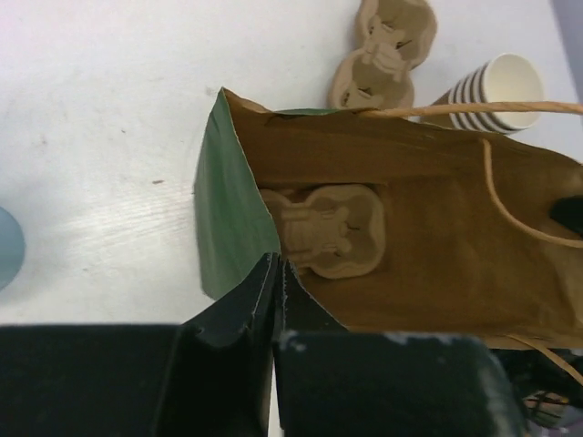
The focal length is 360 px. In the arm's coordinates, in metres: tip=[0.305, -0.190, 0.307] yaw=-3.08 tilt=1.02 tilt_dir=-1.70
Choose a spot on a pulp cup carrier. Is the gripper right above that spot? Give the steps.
Pulp cup carrier: pixel (330, 228)
Where the gripper would land: (215, 261)
Gap right in the picture ≈ 0.104 m
Gap up in the picture ≈ 0.036 m
Picture right, in the arm's axes = (cos(yaw), sin(yaw)) = (cos(-3.08), sin(-3.08)) = (-0.998, -0.062)
Picture up, in the arm's axes = (-sin(yaw), cos(yaw)) = (0.062, -0.998)
Move = gap right · picture right + gap up · picture up = 0.104 · (-0.998, -0.062) + 0.036 · (0.062, -0.998) = (-0.102, -0.042) m
Target = tip + move = (0.305, -0.190) + (-0.102, -0.042) = (0.203, -0.232) m
Distance to move = √((-0.102)² + (-0.042)²) = 0.110 m
Lined up (within 0.02 m)? 0.110 ≥ 0.02, so no
